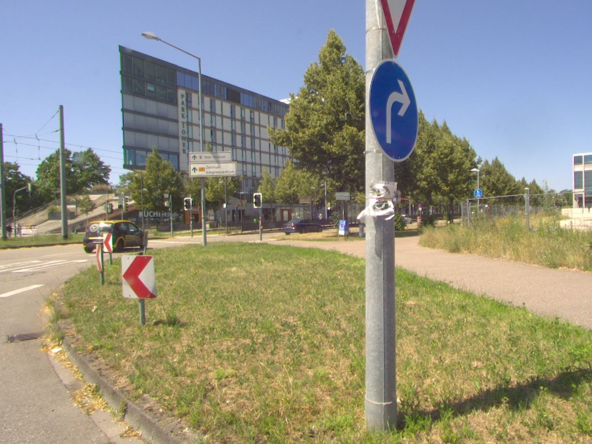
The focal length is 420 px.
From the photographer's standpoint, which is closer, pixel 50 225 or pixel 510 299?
pixel 510 299

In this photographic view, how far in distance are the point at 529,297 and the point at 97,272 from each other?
9413mm

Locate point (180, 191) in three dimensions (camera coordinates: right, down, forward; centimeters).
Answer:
(-1599, -403, 5987)

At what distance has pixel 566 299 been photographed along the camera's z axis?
262 inches

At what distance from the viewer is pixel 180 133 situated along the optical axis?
8000 centimetres

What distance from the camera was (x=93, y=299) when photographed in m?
7.02

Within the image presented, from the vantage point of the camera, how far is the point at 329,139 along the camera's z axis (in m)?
27.6

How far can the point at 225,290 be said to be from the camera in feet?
26.4

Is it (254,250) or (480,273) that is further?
(254,250)

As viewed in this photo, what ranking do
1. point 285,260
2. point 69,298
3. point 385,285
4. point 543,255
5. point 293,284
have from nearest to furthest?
point 69,298, point 385,285, point 293,284, point 543,255, point 285,260

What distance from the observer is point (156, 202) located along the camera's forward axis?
5939 centimetres

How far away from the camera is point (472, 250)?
13907 mm

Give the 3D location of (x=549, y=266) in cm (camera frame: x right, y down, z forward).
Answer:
(642, 108, 998)

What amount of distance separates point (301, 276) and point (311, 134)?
61.1ft

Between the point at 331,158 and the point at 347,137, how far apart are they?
3.24 m

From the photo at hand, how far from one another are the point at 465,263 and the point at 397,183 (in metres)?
28.1

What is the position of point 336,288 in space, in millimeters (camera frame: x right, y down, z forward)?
(758, 1185, 7724)

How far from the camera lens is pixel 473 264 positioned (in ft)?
37.2

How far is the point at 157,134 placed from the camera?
250 feet

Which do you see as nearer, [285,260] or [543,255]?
[543,255]

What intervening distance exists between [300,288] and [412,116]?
5.56 metres

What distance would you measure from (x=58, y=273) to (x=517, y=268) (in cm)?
1229

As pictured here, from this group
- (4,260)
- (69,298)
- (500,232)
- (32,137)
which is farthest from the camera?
(32,137)
